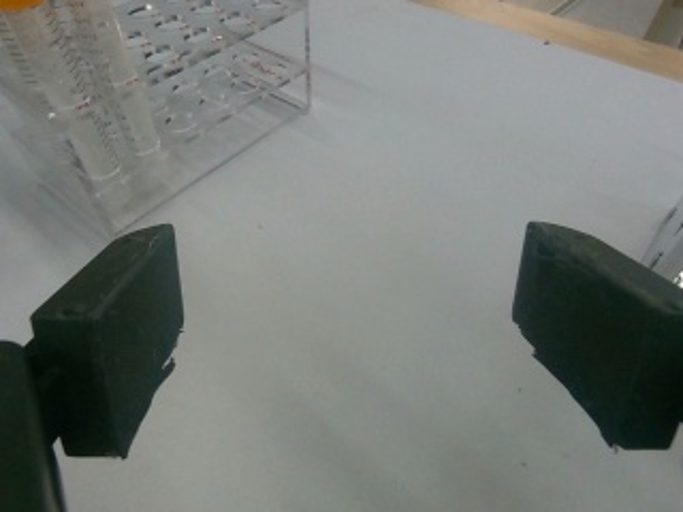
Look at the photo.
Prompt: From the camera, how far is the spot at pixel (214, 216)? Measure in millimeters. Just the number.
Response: 243

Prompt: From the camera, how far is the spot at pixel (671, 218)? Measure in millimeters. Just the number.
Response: 234

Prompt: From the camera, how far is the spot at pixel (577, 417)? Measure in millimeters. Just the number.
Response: 180

